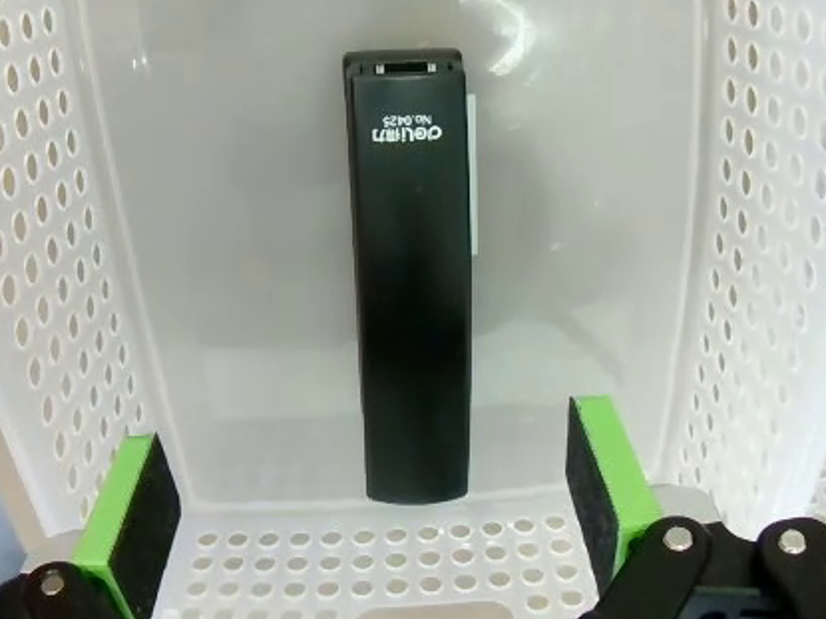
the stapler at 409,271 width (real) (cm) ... 2.8
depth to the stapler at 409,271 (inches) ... 6.8
